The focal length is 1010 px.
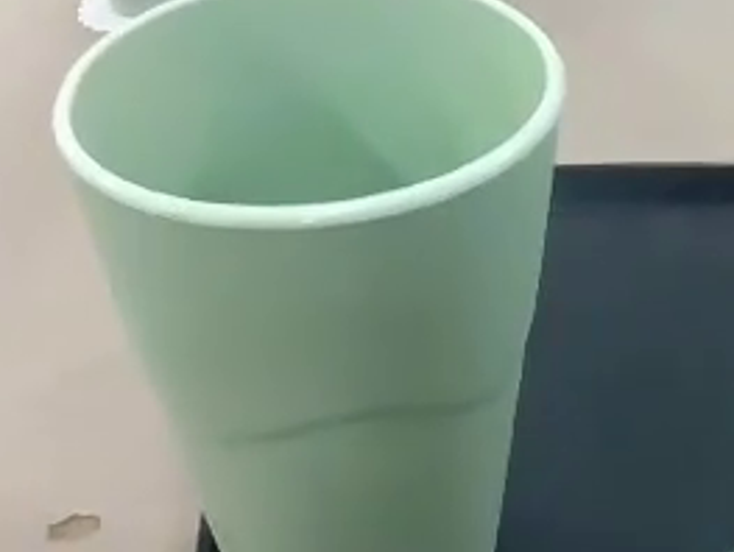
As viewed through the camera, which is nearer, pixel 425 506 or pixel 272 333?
pixel 272 333

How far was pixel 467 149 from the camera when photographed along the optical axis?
0.206 metres

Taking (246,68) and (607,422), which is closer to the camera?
(246,68)

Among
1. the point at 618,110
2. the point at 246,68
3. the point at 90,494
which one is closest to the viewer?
the point at 246,68

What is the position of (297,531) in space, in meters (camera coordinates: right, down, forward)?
(-0.014, 0.049, 0.192)

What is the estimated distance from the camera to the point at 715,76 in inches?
19.09

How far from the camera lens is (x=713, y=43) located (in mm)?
517

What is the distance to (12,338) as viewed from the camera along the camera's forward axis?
366mm

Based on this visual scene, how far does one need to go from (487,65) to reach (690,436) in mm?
166

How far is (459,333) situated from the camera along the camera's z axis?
0.525ft

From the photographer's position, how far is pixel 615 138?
44.5 centimetres

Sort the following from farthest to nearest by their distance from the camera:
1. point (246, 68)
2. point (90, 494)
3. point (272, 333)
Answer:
point (90, 494)
point (246, 68)
point (272, 333)

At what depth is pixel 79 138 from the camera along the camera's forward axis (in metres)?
0.163

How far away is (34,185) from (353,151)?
26.9cm

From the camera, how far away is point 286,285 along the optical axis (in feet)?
0.472

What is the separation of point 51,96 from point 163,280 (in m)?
0.398

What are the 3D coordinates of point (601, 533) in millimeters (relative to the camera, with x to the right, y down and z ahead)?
(67, 75, 280)

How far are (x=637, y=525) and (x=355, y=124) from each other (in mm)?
147

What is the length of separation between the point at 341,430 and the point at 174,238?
1.82 inches

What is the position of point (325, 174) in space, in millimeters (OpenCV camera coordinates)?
(-10, -23, 226)

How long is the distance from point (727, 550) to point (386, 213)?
18.8 cm

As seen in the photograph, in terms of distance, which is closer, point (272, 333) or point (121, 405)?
point (272, 333)

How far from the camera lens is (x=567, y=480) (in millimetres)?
296
